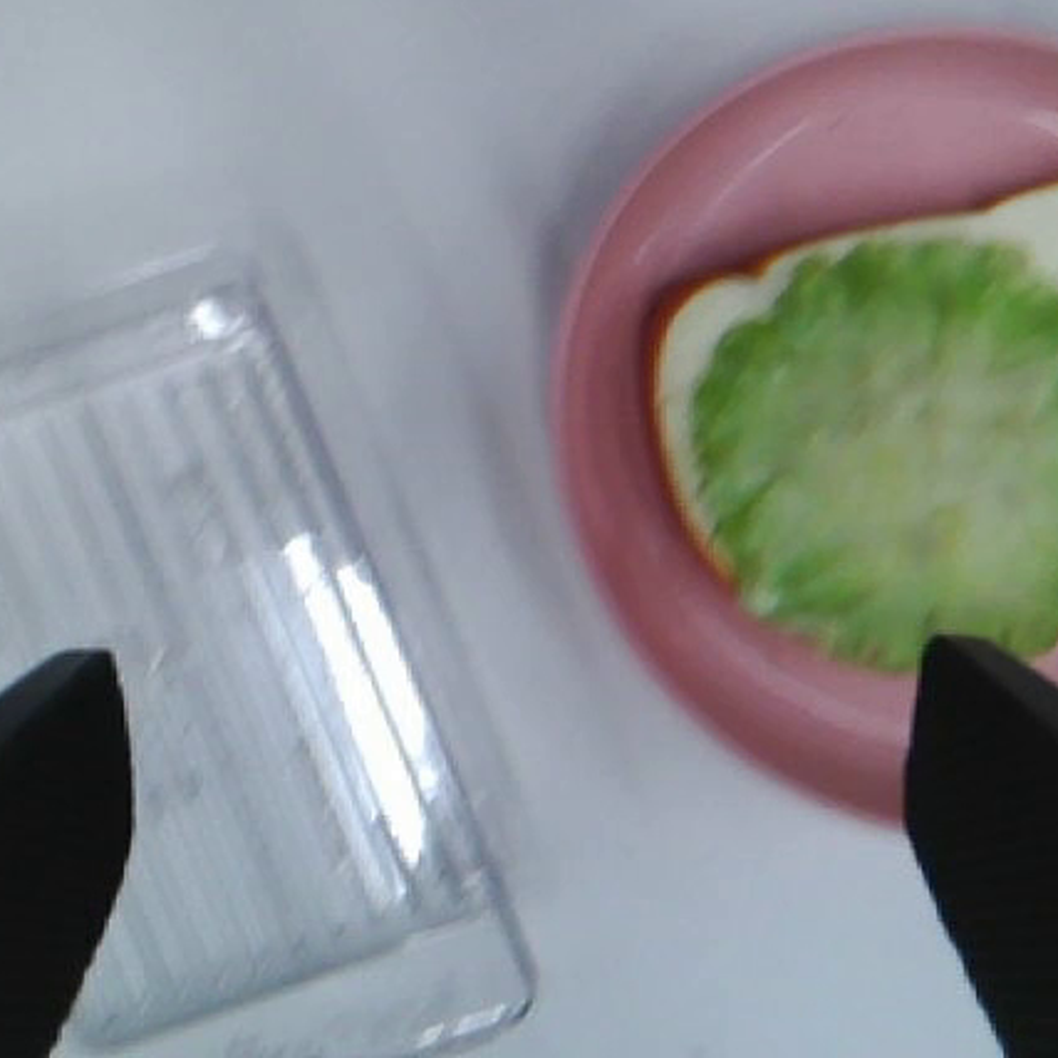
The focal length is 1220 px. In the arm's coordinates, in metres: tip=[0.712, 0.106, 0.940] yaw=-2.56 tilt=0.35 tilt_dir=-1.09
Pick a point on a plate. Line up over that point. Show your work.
Plate: pixel (893, 127)
Spot straight below the gripper: (469, 515)
Error right in the image ≈ 0.112 m
Error up in the image ≈ 0.106 m
Image right, in the arm's axes = (cos(yaw), sin(yaw)) = (cos(-2.56), sin(-2.56)) = (-0.836, -0.549)
Image up, in the arm's axes = (-sin(yaw), cos(yaw)) = (0.549, -0.836)
Move = error right × image right + error up × image up = 0.112 × (-0.836, -0.549) + 0.106 × (0.549, -0.836) = (-0.035, -0.150) m
Goal = tip + move = (0.712, 0.106) + (-0.035, -0.150) = (0.677, -0.044) m
Distance to move = √((-0.035)² + (-0.150)²) = 0.154 m
Already lined up (within 0.02 m)? 0.154 ≥ 0.02, so no
